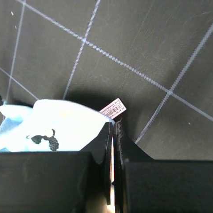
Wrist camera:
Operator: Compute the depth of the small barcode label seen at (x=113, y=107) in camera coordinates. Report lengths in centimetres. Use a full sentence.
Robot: From where the picture was taken, the small barcode label seen at (x=113, y=107) is about 19.5 centimeters away.
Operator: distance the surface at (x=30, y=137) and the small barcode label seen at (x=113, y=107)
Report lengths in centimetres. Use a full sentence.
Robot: The straight-line distance between the surface at (x=30, y=137) and the small barcode label seen at (x=113, y=107) is 10.7 centimeters.
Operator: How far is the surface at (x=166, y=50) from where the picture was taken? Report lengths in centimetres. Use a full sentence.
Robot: The camera is separated from the surface at (x=166, y=50) by 15.4 centimeters.
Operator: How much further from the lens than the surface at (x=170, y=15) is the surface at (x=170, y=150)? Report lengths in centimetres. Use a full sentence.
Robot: Taking the surface at (x=170, y=15) as the reference, the surface at (x=170, y=150) is farther away by 2.8 centimeters.
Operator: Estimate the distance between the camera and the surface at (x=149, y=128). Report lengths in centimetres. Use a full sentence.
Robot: The distance between the lens and the surface at (x=149, y=128) is 18.0 centimeters.
